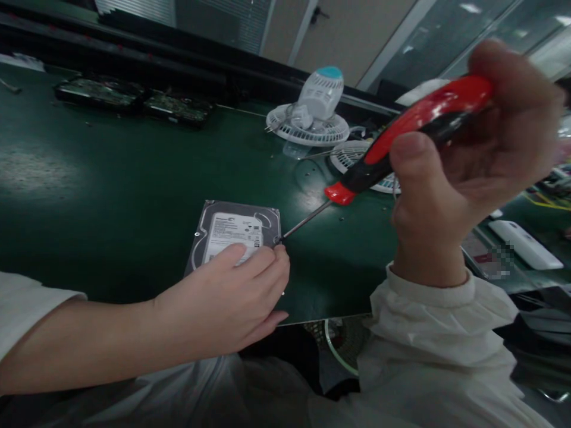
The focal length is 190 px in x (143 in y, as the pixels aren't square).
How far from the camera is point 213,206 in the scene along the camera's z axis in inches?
8.97

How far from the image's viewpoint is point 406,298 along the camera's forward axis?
193mm

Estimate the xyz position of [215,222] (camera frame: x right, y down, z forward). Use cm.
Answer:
(-8.4, 1.5, 21.5)

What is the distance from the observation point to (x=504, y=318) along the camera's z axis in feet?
0.54

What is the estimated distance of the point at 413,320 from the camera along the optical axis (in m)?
0.19

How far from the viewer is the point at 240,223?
0.745 ft

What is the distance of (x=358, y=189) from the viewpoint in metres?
0.15

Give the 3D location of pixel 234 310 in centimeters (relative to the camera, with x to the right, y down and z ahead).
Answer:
(-3.7, 9.1, 12.6)

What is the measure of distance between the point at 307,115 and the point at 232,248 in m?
0.41

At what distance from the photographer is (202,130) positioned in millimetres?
370

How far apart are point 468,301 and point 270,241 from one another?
0.20 meters

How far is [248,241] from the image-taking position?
0.700 feet

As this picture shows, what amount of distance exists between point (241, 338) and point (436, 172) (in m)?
0.20

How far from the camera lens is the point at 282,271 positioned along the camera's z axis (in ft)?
0.56

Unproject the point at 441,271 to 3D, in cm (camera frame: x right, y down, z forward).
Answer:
(12.5, 6.3, 16.1)
